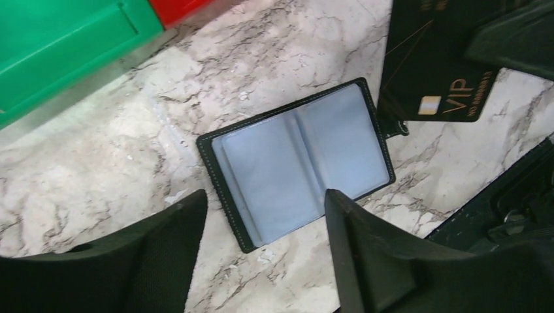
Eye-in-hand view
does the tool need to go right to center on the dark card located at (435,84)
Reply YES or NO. YES
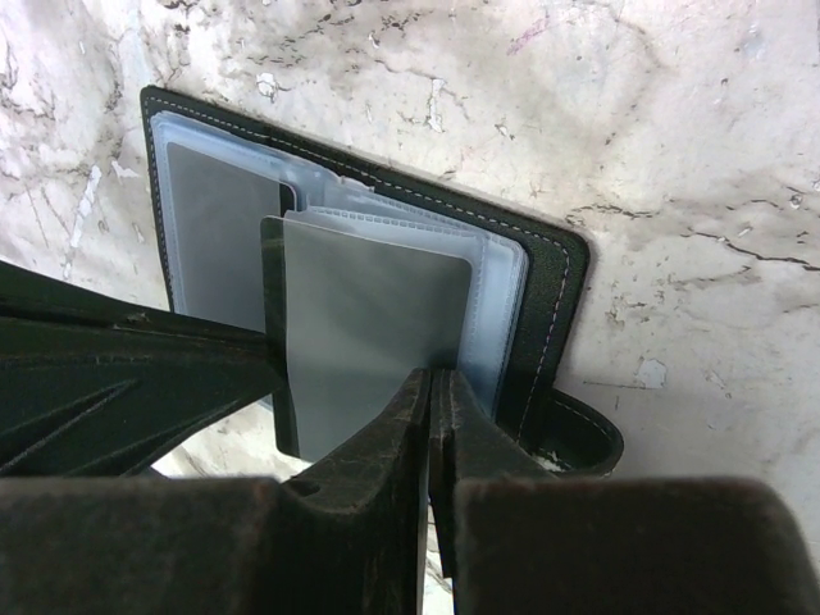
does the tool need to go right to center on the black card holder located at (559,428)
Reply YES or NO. YES
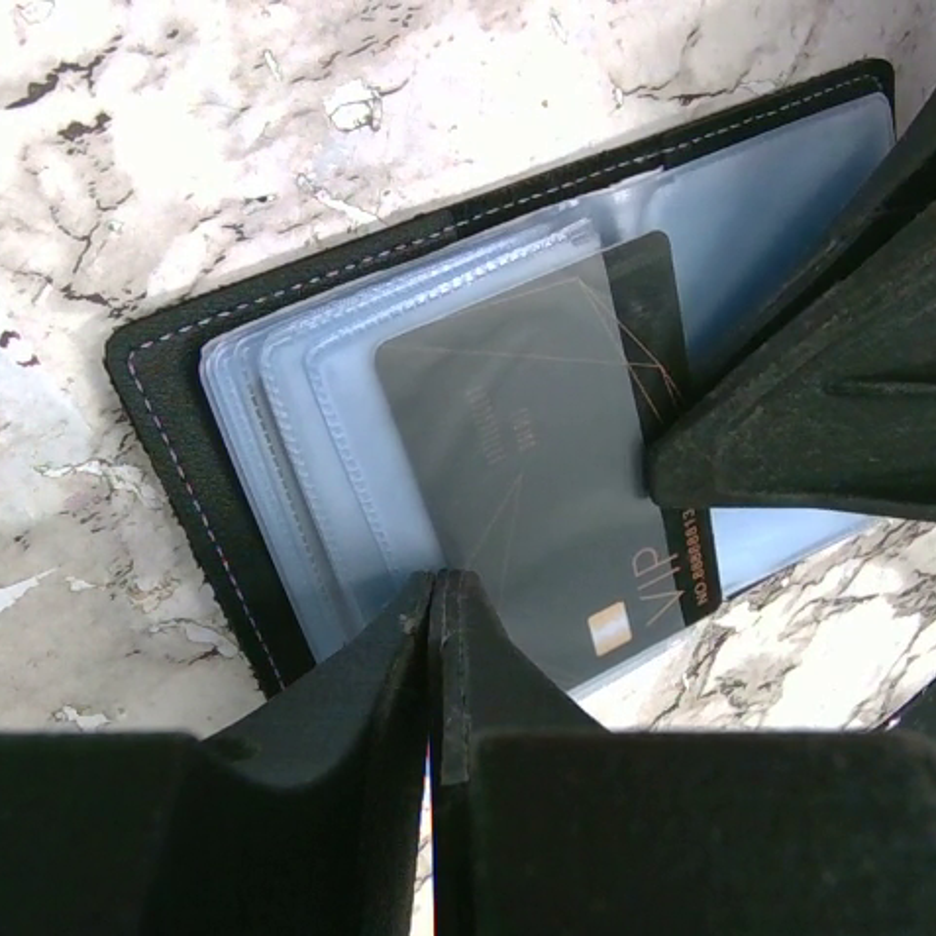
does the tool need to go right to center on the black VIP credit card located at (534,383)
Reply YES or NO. YES
